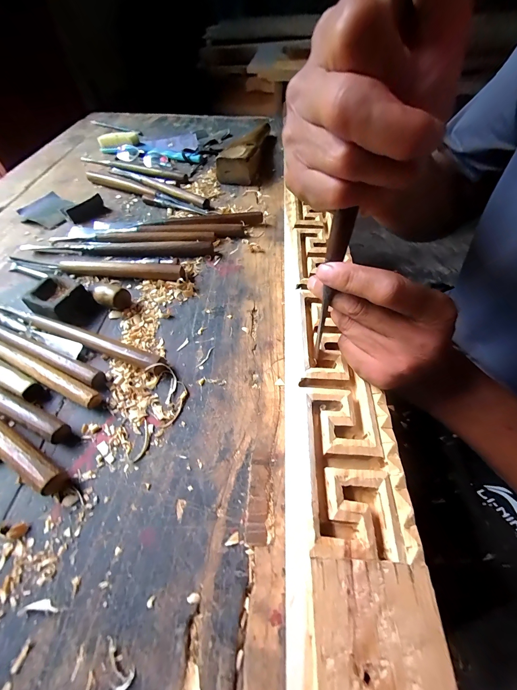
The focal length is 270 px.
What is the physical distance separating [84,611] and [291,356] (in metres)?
0.232

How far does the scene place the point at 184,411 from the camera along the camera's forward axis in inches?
9.70

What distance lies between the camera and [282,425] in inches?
9.37

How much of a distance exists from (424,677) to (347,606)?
42mm

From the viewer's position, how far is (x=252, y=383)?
263 millimetres

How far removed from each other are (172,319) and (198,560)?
0.228 metres

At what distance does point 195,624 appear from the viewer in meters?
0.168

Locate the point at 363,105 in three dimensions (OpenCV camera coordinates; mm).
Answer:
(44, -101, 114)

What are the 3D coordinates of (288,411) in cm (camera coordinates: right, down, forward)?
(2.7, 5.9, 23.9)

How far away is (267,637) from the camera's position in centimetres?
16.2

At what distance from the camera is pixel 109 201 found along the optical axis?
473 millimetres

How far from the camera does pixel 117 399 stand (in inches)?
9.96

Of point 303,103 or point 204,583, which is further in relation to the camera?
point 204,583

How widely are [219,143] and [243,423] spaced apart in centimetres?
68.5

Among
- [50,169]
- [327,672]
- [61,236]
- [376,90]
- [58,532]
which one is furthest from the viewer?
[50,169]

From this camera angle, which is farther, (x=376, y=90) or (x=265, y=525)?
(x=265, y=525)

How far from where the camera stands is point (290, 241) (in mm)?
366

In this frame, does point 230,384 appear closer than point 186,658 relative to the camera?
No

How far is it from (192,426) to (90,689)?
0.153m

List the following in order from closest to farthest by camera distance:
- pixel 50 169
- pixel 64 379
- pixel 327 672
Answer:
pixel 327 672 < pixel 64 379 < pixel 50 169

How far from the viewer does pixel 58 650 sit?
16.0cm

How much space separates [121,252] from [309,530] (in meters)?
0.393

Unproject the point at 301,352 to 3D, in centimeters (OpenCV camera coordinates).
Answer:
(4.0, 0.7, 25.5)
